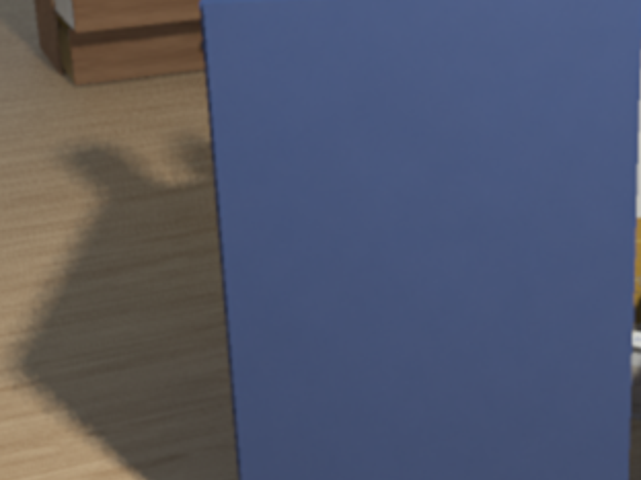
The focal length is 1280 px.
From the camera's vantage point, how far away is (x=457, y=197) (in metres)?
0.888

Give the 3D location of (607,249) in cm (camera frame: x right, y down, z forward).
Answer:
(20.3, 0.6, 89.9)

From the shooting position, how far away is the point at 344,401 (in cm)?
94.7

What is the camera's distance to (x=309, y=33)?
0.848 meters

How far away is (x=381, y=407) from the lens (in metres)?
0.948

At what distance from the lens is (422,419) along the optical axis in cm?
95.1

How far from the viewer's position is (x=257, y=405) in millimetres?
949

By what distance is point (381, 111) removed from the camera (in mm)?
866

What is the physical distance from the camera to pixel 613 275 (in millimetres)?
906

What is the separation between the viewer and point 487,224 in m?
0.894

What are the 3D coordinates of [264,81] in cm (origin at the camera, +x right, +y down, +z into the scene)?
(-3.7, -10.7, 86.1)
